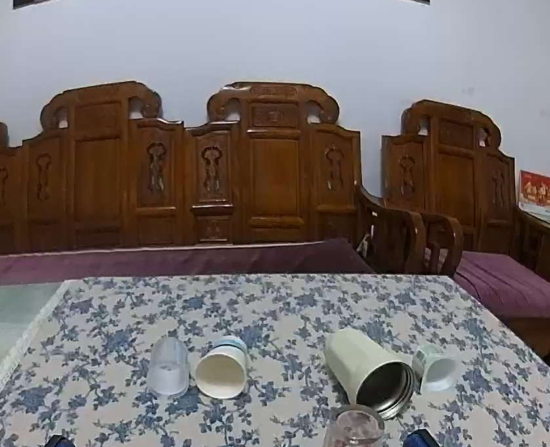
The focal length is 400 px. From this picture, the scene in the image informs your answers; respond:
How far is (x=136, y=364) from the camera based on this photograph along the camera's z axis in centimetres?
57.3

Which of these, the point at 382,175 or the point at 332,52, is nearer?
the point at 332,52

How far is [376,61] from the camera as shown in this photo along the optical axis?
5.327ft

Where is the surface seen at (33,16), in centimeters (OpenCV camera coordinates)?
(-101.0, -101.0, 140.0)

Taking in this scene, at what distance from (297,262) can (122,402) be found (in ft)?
3.031

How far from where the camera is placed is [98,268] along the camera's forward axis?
1281 mm

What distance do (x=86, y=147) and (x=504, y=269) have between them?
1.732m

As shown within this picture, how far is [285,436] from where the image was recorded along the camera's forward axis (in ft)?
1.443

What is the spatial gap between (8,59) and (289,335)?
5.609ft

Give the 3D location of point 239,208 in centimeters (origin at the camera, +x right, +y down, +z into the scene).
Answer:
(-13.7, -6.2, 158.5)

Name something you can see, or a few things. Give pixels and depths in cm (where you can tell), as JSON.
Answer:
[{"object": "frosted plastic cup", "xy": [168, 368], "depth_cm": 49.7}, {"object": "pale green metal tumbler", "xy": [368, 371], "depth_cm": 45.4}, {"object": "white paper cup", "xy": [222, 368], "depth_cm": 50.5}, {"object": "small clear cup", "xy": [436, 369]}]

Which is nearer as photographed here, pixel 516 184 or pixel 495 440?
pixel 495 440

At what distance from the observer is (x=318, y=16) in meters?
1.564

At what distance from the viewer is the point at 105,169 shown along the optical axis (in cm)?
152.5

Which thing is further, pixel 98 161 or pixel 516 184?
pixel 516 184

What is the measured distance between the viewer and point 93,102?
150.2cm

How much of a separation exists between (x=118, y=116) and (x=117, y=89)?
0.388 ft

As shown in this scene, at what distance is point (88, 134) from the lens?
1.514 meters
